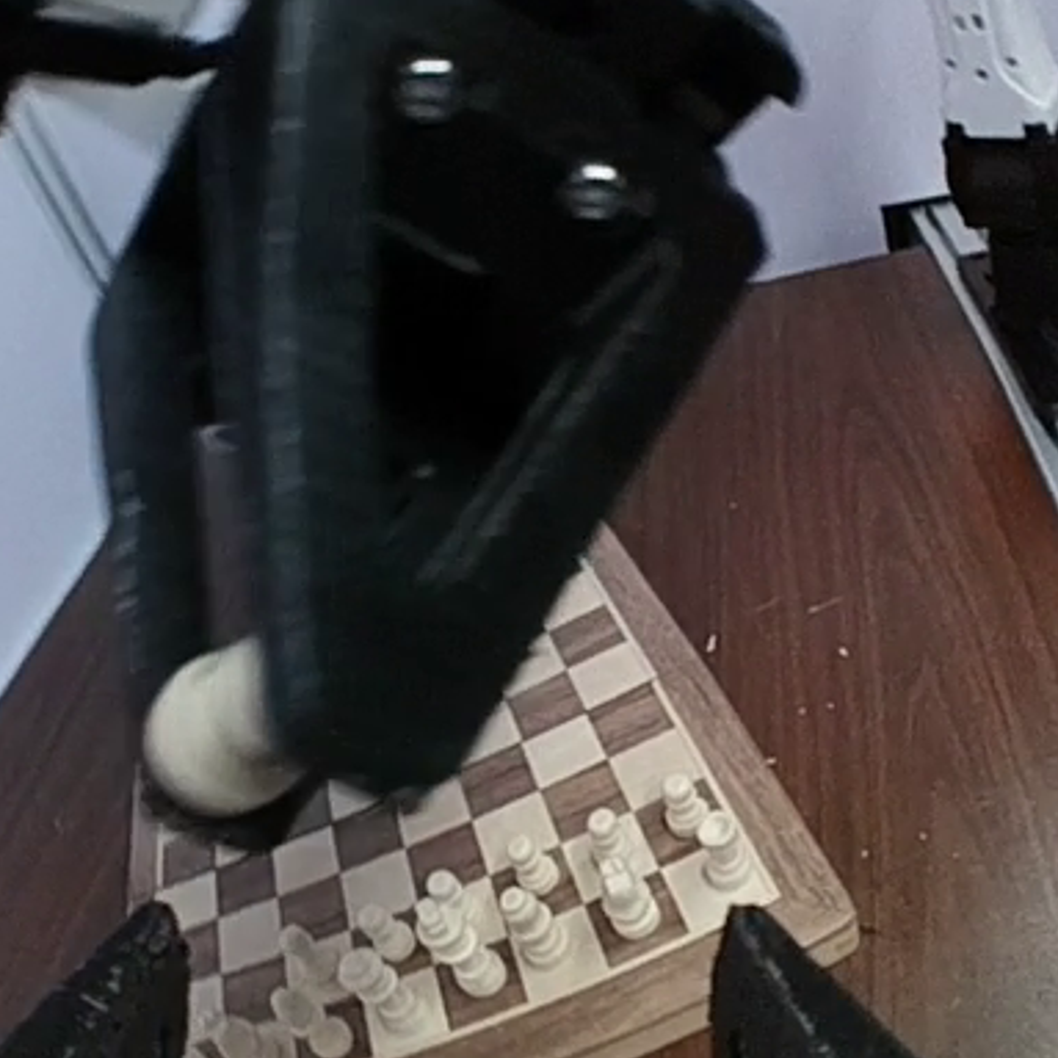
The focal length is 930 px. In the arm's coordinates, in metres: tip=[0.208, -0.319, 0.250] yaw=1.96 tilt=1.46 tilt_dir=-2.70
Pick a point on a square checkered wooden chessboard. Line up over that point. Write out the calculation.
Square checkered wooden chessboard: pixel (587, 736)
Spot straight below the gripper: (452, 957)
Gap right in the image ≈ -0.029 m, ignoring height (the point only appears right of the landing spot because of the viewpoint)
Gap up in the image ≈ 0.215 m
Image right, in the arm's axes = (cos(yaw), sin(yaw)) = (cos(1.96), sin(1.96)) = (-0.379, 0.925)
Image up, in the arm's axes = (-sin(yaw), cos(yaw)) = (-0.925, -0.379)
Move = gap right * image right + gap up * image up = -0.029 * (-0.379, 0.925) + 0.215 * (-0.925, -0.379) = (-0.188, -0.108) m
Goal = tip + move = (0.208, -0.319) + (-0.188, -0.108) = (0.020, -0.427) m
Distance to move = sqrt((-0.188)^2 + (-0.108)^2) = 0.217 m
Lined up before the move (within 0.02 m)? 0.217 >= 0.02, so no
